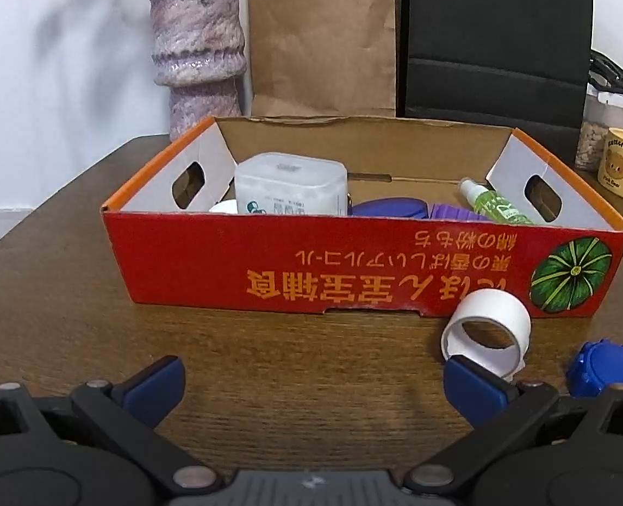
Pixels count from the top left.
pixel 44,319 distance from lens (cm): 24.5
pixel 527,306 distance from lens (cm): 23.4
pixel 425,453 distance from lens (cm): 16.6
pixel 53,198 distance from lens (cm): 43.1
